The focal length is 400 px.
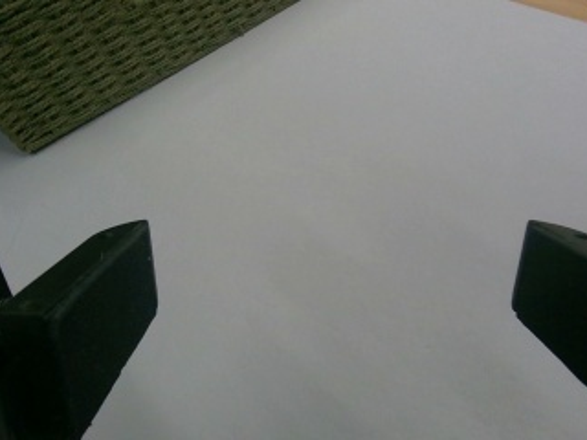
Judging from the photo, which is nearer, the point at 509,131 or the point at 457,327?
the point at 457,327

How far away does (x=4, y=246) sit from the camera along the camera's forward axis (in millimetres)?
297

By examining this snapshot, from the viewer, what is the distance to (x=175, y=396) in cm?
21.8

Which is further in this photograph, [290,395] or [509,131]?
[509,131]

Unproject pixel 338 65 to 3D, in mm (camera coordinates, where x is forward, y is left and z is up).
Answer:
(367, -42, 143)

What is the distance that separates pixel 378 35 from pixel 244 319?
303mm

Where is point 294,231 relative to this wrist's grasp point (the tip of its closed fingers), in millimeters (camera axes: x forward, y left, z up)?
(157, 9, -2)

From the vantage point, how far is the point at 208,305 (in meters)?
0.247

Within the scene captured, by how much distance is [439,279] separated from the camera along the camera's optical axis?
23.4 cm

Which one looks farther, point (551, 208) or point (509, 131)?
point (509, 131)

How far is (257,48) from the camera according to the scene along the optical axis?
0.401 metres

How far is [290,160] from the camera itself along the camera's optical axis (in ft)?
1.007

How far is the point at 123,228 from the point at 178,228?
202 mm

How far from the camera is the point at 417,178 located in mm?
279

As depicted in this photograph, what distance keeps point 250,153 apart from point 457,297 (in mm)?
185

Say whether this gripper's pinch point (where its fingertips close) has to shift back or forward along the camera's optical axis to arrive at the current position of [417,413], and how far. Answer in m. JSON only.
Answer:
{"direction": "forward", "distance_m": 0.084}

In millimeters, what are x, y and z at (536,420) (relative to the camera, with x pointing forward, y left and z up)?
(187, -115, -95)

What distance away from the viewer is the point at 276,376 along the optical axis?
0.711 feet

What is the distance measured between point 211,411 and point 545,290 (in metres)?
0.182

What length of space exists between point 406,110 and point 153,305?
0.280m

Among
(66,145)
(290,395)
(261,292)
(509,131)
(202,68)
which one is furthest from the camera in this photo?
(202,68)

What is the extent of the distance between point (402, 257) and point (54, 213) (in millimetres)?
263

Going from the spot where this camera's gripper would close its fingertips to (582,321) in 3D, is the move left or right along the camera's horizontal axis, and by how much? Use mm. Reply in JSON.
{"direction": "right", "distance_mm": 46}

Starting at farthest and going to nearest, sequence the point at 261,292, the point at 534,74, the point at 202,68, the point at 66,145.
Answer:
the point at 202,68 → the point at 66,145 → the point at 534,74 → the point at 261,292

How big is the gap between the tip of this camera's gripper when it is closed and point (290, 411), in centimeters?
13.2

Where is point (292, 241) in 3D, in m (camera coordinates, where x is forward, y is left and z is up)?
(0.265, 0.001, -0.014)

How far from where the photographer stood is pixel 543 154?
0.898ft
